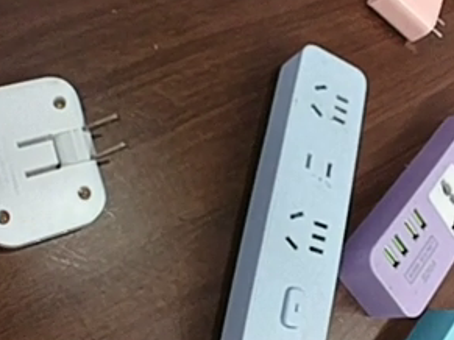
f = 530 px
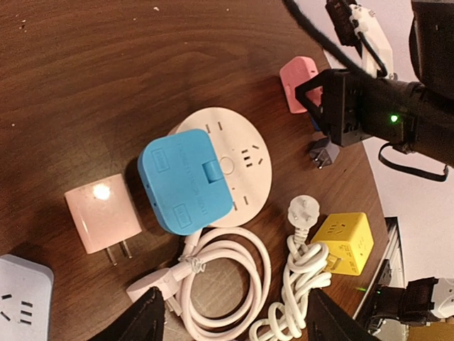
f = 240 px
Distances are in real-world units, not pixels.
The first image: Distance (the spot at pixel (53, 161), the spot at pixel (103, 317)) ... 7.0 centimeters
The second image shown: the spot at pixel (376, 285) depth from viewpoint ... 39.8 centimeters
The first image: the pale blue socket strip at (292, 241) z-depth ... 24.0 centimeters
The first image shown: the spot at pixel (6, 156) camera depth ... 20.4 centimeters
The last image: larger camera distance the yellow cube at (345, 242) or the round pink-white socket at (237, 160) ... the yellow cube
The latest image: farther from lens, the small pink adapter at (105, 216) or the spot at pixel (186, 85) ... the spot at pixel (186, 85)
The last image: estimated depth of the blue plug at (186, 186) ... 15.3 centimeters
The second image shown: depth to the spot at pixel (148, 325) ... 7.4 centimeters
